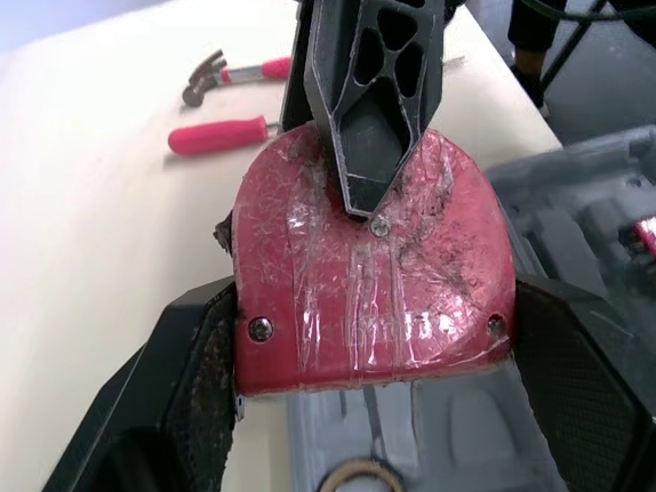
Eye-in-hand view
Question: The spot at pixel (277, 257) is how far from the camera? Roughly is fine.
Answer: 9 centimetres

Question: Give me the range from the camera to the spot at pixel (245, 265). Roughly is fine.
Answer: 9 centimetres

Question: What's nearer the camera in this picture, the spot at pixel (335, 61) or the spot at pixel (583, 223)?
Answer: the spot at pixel (335, 61)

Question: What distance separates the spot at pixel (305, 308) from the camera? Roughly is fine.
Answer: 9 centimetres

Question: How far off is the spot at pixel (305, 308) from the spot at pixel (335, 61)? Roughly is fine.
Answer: 5 centimetres

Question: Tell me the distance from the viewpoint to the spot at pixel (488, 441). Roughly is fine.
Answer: 19 centimetres

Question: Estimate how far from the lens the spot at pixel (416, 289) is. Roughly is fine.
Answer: 9 centimetres

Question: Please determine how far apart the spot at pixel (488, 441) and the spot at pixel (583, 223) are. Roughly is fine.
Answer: 13 centimetres

